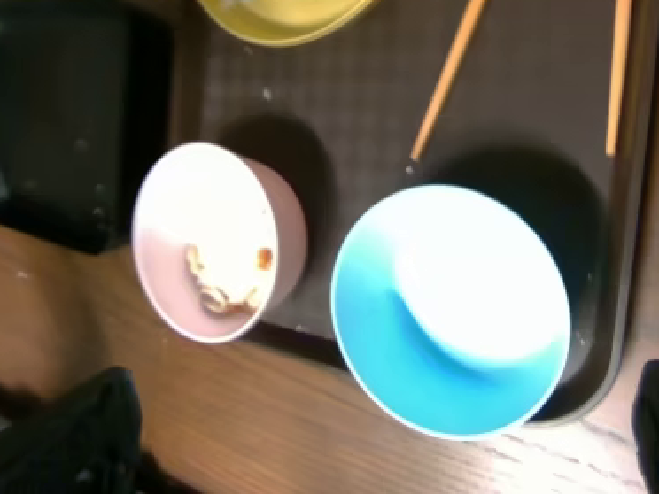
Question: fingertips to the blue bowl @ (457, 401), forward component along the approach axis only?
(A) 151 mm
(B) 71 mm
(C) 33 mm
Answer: A

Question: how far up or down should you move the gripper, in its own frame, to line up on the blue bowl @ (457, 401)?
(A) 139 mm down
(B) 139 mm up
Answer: A

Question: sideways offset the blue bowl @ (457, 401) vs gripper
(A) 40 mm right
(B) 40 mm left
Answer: A

